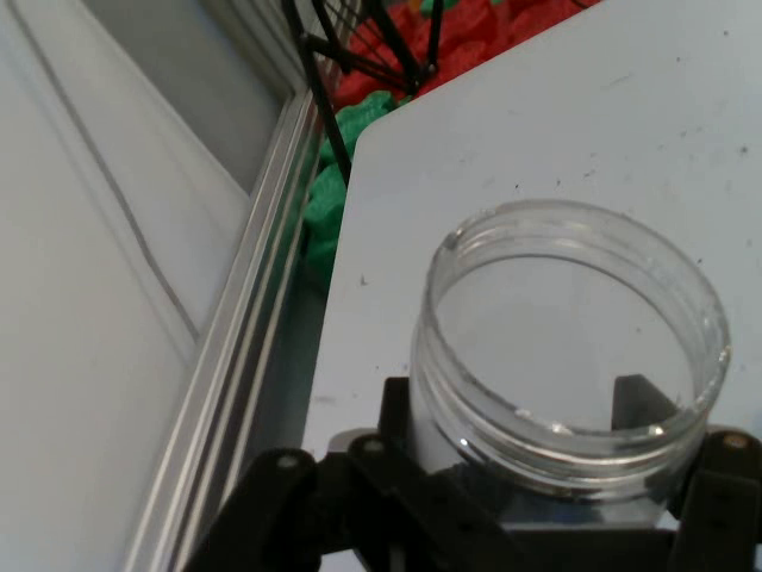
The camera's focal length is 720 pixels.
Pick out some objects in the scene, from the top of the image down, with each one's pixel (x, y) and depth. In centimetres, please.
- red plastic bag: [468, 20], 101.3 cm
- red plastic bag: [366, 37], 119.9 cm
- red plastic bag: [504, 39], 94.9 cm
- black metal stand: [397, 44], 93.2 cm
- red plastic bag: [466, 56], 94.7 cm
- red plastic bag: [354, 87], 108.2 cm
- green plastic bag: [351, 120], 100.3 cm
- green plastic bag: [323, 216], 88.8 cm
- green plastic bag: [319, 256], 90.8 cm

